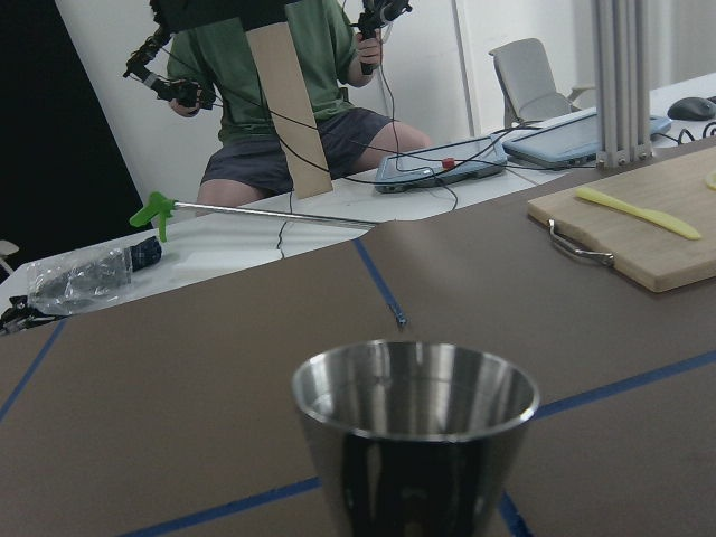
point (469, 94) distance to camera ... 2.63 m
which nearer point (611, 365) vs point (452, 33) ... Point (611, 365)
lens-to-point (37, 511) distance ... 0.38 m
